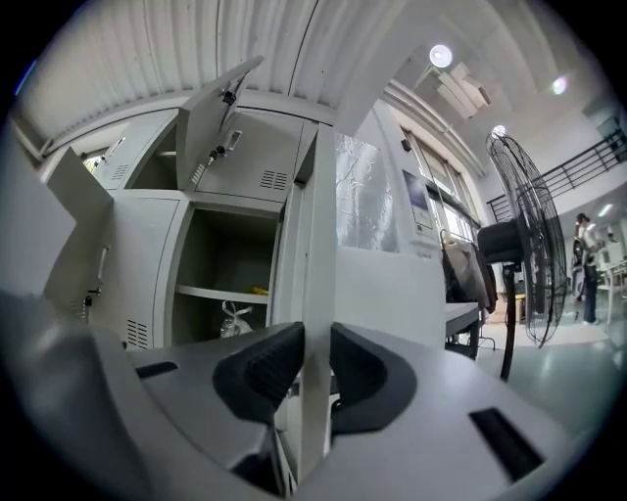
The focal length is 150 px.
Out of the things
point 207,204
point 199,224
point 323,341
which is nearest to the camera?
point 323,341

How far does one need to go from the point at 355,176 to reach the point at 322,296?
62.7 centimetres

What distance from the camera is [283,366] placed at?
7.9 centimetres

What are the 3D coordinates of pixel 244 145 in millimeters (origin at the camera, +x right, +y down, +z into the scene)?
(-233, -341, 384)

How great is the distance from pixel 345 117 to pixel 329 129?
1445mm

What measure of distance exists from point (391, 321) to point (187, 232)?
563 millimetres

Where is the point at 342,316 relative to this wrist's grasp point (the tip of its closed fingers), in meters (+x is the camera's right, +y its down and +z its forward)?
(0.060, 0.084, 0.189)

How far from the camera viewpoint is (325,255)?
0.114 metres

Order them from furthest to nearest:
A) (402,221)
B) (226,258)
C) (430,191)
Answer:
(430,191) → (402,221) → (226,258)

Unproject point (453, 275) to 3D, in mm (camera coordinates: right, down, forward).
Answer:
(1295, 226, 1112)

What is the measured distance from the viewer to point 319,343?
0.103 meters

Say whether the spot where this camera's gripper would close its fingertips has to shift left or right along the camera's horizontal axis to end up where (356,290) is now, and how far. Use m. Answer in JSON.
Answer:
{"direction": "right", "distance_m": 0.093}

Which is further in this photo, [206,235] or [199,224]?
[206,235]

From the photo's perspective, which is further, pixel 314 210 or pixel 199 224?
pixel 199 224

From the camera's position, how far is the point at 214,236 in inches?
19.02

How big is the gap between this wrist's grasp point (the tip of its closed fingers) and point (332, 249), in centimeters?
5.9

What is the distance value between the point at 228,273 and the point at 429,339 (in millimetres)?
781

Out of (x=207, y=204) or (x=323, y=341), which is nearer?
(x=323, y=341)

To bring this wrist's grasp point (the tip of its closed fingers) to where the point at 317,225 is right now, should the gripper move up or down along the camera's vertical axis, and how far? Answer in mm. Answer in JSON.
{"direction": "up", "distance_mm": 74}

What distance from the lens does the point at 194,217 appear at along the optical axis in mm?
325

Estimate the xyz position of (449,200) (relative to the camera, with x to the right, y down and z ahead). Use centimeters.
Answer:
(253.4, -99.9, 220.4)

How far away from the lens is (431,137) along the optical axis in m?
2.635

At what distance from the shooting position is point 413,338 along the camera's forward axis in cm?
33.9

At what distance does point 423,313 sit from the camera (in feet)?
1.214

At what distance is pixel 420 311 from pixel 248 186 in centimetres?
60.4

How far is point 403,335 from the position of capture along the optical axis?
330mm

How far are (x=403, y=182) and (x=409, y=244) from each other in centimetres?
68.5
